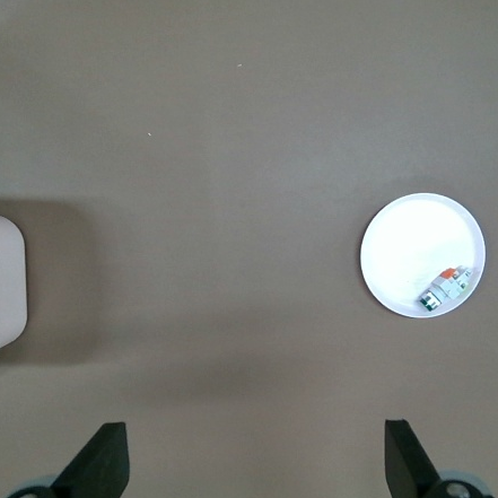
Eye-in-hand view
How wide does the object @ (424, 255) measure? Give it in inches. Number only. 7.3
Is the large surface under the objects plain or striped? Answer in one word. Plain
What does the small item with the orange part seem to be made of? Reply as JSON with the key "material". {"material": "plastic"}
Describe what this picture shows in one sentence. A plain grey-brown surface seen from above holds a round white dish with a small white and orange item on it, with part of a white object at the left edge and two dark gripper fingers at the bottom.
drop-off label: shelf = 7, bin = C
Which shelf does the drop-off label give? The label gives shelf 7.
